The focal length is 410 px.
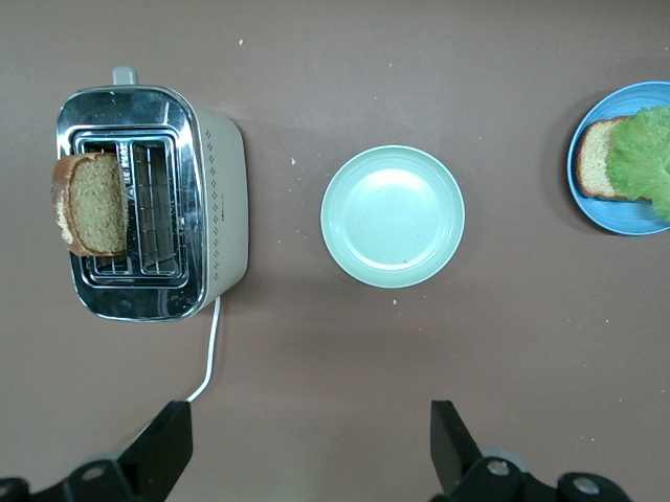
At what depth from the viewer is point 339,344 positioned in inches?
24.61

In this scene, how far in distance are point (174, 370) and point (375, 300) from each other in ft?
1.122

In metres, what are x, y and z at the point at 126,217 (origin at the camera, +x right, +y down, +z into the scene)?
(-0.223, -0.041, 0.424)

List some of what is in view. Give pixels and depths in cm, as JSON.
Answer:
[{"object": "toaster", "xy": [215, 200], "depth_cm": 45.3}, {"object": "blue plate", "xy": [618, 219], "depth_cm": 56.1}]

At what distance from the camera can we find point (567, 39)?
539 mm

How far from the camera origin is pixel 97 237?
41.0cm

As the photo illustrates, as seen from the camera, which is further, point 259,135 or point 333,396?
point 333,396

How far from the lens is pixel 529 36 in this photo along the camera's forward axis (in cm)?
54.1

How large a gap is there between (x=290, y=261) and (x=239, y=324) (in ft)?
0.425

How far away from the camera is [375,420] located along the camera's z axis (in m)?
0.642

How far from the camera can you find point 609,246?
1.897 feet

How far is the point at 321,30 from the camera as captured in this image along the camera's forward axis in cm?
55.4

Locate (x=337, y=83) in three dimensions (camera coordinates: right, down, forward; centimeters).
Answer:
(-0.1, -24.1, 56.4)

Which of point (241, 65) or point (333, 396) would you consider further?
point (333, 396)

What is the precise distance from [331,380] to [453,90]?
0.463 metres

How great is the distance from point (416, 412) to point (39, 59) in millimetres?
770

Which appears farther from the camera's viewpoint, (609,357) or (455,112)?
(609,357)

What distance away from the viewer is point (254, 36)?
560mm
